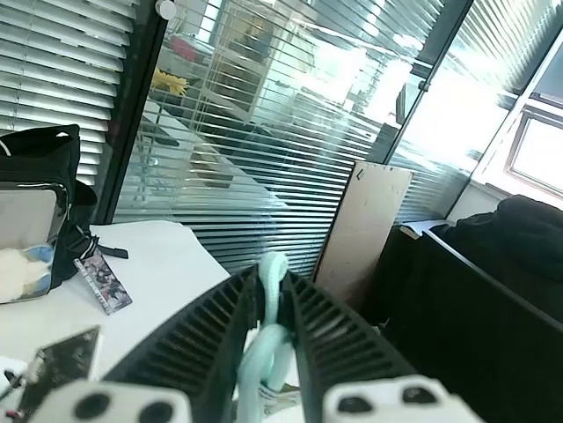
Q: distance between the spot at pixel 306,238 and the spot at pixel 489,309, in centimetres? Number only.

71.4

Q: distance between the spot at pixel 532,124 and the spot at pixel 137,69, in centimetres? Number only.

183.2

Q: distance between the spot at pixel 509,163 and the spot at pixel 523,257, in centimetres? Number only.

126.5

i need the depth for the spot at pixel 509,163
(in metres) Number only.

1.932

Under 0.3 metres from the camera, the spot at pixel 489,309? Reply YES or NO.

NO

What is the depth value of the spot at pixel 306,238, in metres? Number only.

1.355

